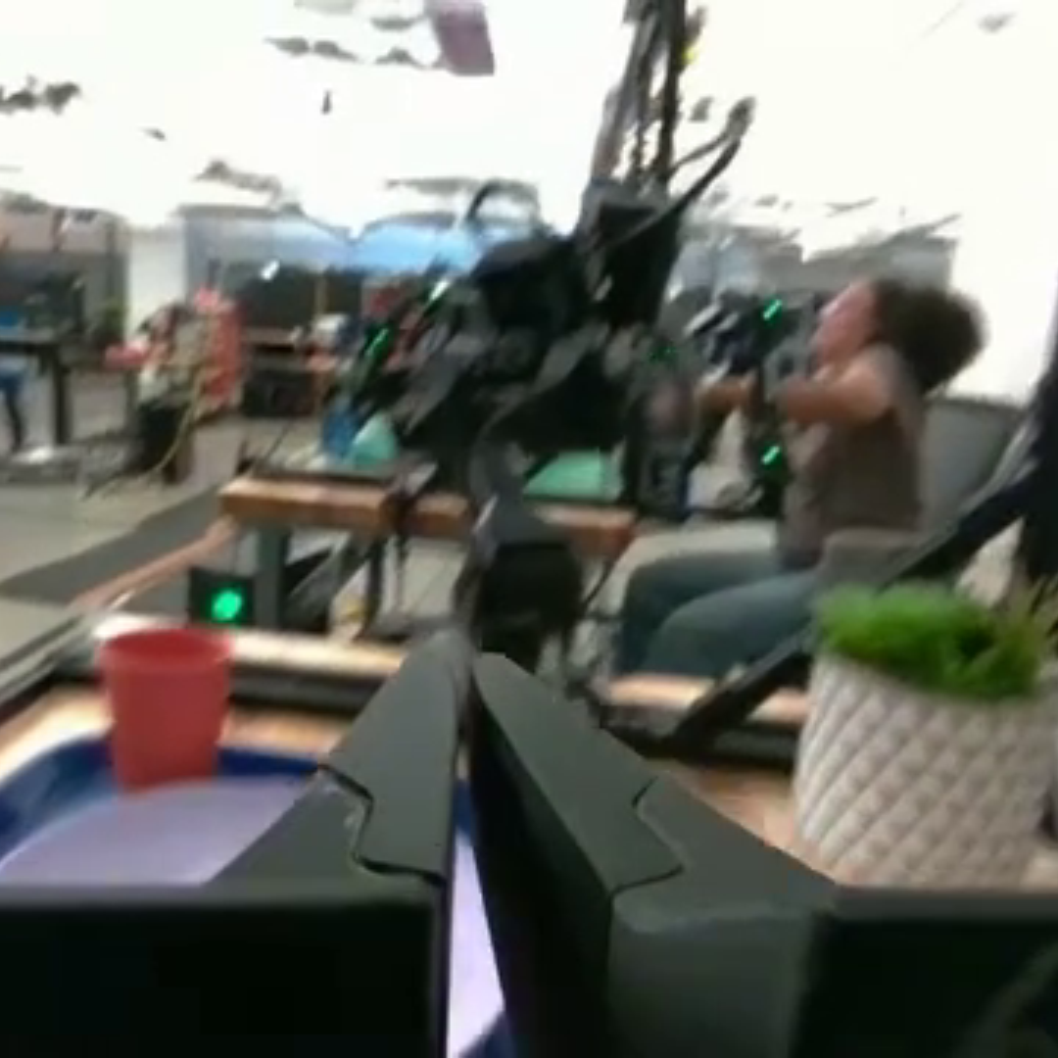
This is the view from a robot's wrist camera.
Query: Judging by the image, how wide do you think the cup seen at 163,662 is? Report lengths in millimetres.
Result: 62 mm.
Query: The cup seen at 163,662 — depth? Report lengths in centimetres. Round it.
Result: 56 cm.
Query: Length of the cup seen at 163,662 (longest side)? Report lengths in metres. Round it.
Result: 0.09 m.
